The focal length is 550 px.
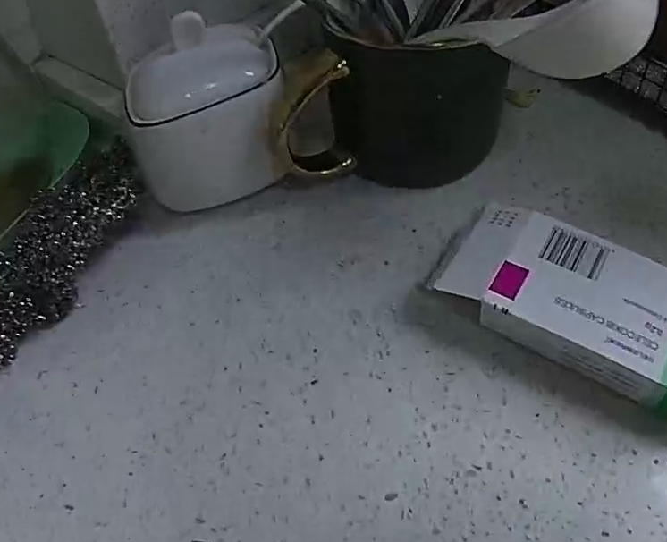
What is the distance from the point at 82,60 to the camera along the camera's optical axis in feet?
1.000

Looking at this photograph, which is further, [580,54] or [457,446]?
[457,446]

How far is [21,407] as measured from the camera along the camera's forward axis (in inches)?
9.28

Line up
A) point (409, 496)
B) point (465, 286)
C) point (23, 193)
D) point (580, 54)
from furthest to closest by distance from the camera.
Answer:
1. point (23, 193)
2. point (465, 286)
3. point (409, 496)
4. point (580, 54)

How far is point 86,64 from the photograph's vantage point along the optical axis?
306 millimetres

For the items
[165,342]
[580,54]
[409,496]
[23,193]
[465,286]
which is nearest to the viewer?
[580,54]

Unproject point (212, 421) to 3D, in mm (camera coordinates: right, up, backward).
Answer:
(-51, -59, -216)

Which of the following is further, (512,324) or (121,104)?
(121,104)

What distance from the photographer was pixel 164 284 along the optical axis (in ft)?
0.862

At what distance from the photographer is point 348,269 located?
0.251 metres

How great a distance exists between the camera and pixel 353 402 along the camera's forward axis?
212mm

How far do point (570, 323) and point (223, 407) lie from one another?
14.3 cm

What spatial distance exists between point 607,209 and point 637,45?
0.116 meters

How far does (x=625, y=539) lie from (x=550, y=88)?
0.893ft

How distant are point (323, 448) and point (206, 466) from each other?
4.9 cm

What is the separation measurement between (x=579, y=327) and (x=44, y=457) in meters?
0.238

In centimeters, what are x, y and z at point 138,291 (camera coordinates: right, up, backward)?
(-9.8, -0.6, -26.3)

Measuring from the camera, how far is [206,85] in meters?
0.233

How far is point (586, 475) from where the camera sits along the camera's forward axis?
0.179m

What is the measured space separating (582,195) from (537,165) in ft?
0.099

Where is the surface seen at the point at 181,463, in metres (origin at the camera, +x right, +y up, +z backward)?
(-0.065, -0.074, -0.207)

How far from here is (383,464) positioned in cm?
19.5
